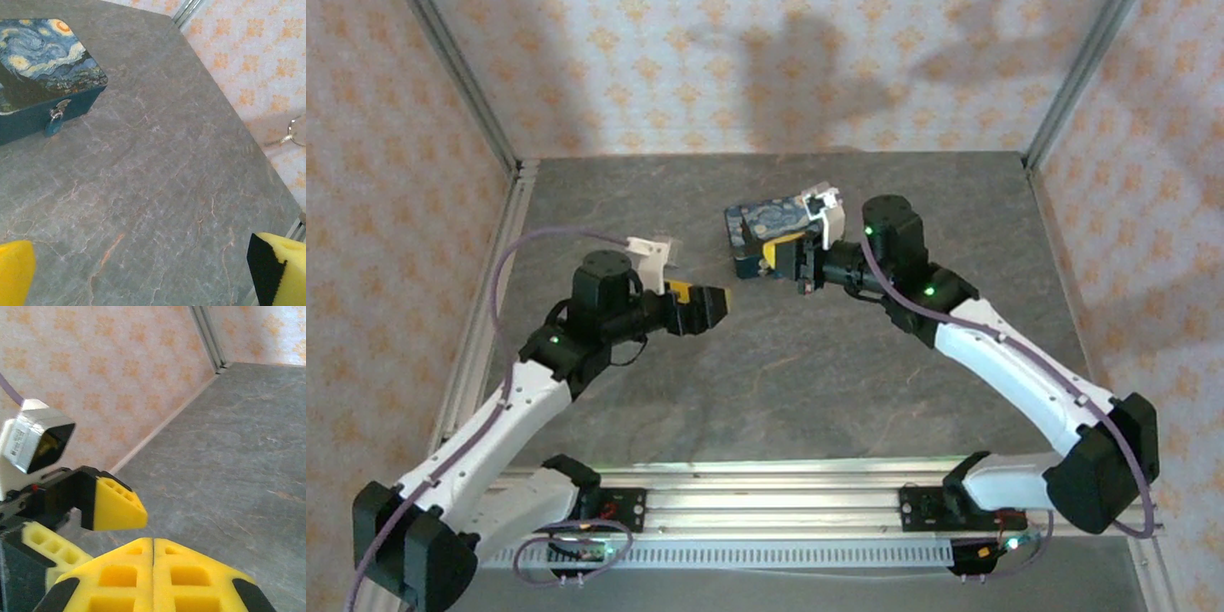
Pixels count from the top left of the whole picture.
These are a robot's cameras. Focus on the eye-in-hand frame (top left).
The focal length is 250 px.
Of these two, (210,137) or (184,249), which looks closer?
(184,249)

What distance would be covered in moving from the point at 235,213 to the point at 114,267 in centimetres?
29.1

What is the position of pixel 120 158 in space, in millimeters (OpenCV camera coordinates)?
(-54, 9, 406)

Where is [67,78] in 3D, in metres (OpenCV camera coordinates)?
(-0.110, -0.096, 0.318)

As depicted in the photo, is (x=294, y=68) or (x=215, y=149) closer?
(x=215, y=149)

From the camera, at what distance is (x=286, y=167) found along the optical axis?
732 millimetres

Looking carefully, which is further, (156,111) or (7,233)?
(156,111)

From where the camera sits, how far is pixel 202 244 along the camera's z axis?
42.2 cm

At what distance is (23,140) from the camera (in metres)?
0.322

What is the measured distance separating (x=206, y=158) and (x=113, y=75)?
26.2cm

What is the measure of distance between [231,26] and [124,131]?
1.751ft

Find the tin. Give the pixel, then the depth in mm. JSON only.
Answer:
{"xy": [19, 70], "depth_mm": 280}

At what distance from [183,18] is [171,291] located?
2.599ft

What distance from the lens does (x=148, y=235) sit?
1.209 feet

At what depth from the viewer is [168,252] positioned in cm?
37.4

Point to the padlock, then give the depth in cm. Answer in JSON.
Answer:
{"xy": [54, 124], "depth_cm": 33.5}

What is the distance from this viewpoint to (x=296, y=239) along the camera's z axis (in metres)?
0.615

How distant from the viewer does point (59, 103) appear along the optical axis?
30.5 centimetres

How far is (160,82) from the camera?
588 millimetres
